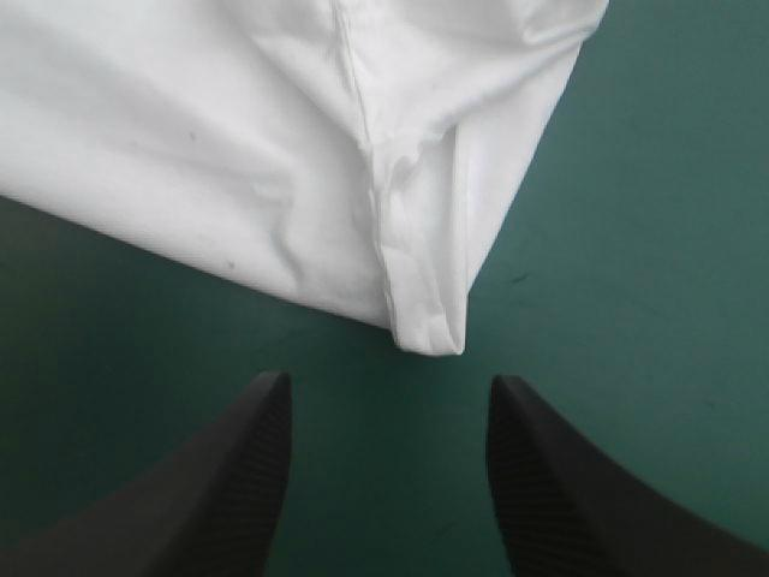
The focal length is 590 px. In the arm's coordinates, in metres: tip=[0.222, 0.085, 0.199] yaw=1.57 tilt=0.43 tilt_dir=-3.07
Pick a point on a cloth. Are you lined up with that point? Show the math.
Cloth: at (325, 153)
Going straight down, the gripper lands at: (394, 360)
Offset right in the picture ≈ -0.029 m
Offset up in the picture ≈ 0.082 m
Picture right, in the arm's axes = (cos(yaw), sin(yaw)) = (cos(1.57), sin(1.57)) = (0.001, 1.000)
Picture up, in the arm's axes = (-sin(yaw), cos(yaw)) = (-1.000, 0.001)
Move = offset right × picture right + offset up × picture up = -0.029 × (0.001, 1.000) + 0.082 × (-1.000, 0.001) = (-0.082, -0.029) m
Target = tip + move = (0.222, 0.085) + (-0.082, -0.029) = (0.140, 0.056) m
Distance to move = √((-0.082)² + (-0.029)²) = 0.087 m
Lined up (within 0.02 m)? 0.087 ≥ 0.02, so no
